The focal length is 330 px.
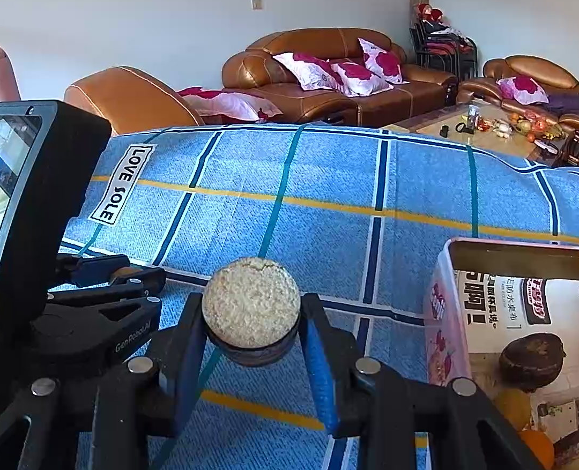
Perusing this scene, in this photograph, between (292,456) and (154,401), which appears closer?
(154,401)

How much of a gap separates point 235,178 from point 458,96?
3.23m

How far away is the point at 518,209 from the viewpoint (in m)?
0.22

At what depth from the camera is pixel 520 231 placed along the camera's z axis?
0.698 ft

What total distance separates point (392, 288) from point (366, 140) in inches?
5.20

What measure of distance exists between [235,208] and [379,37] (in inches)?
130.07

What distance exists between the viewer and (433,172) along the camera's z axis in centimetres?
24.7

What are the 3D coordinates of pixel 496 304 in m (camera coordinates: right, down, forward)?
(0.139, 0.048, 0.186)

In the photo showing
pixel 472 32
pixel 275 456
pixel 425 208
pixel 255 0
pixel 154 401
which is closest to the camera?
pixel 154 401

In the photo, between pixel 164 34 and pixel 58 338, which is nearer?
pixel 58 338

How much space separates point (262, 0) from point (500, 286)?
2.75m

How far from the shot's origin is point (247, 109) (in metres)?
1.27

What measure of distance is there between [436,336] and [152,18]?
7.728 feet

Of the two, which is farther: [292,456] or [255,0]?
[255,0]

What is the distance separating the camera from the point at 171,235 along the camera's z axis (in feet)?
0.83

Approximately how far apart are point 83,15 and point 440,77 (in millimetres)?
3068

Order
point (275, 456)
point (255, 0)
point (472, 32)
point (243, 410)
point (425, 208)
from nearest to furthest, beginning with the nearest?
1. point (275, 456)
2. point (243, 410)
3. point (425, 208)
4. point (255, 0)
5. point (472, 32)

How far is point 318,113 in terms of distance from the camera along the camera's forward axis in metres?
1.78

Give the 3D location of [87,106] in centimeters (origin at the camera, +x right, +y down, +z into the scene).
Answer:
(-69.5, -44.4, 92.3)

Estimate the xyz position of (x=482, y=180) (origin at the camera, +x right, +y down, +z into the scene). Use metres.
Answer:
(0.160, -0.041, 0.235)

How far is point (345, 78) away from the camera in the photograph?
213.5 cm

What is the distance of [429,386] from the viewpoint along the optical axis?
74 millimetres

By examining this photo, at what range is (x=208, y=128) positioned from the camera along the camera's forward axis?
1.038 feet
